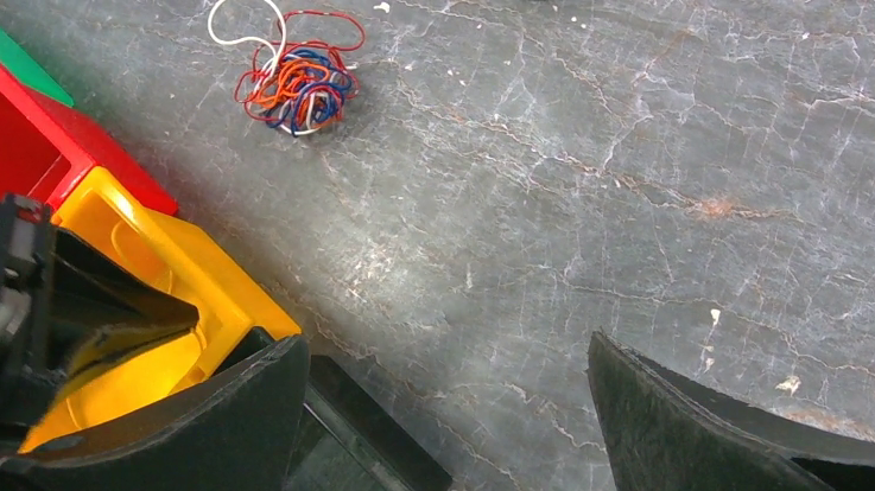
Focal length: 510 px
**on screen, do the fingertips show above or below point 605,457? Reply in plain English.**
In the 2D image, the fingertips are above point 605,457.

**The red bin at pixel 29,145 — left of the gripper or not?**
yes

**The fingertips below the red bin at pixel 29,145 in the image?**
Yes.

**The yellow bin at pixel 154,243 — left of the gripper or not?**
yes

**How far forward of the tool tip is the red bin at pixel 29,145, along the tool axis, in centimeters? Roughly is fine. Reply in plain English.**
Counting only the direction the gripper points, the red bin at pixel 29,145 is ahead of the jaw tips by 20 cm.

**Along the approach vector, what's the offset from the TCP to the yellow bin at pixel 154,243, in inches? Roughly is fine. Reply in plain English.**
In the pointing direction, the distance still to close between the jaws and the yellow bin at pixel 154,243 is 3 in.

